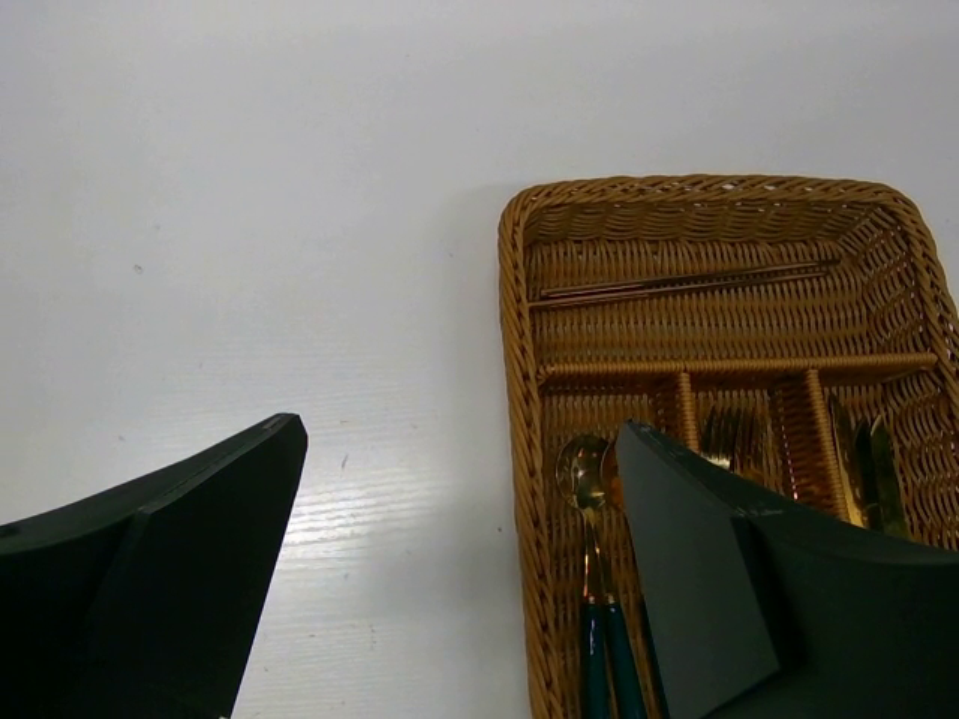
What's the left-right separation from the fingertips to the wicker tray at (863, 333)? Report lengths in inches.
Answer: Right 11.2 inches.
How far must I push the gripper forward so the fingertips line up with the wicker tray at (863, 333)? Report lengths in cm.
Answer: Approximately 20.7 centimeters.
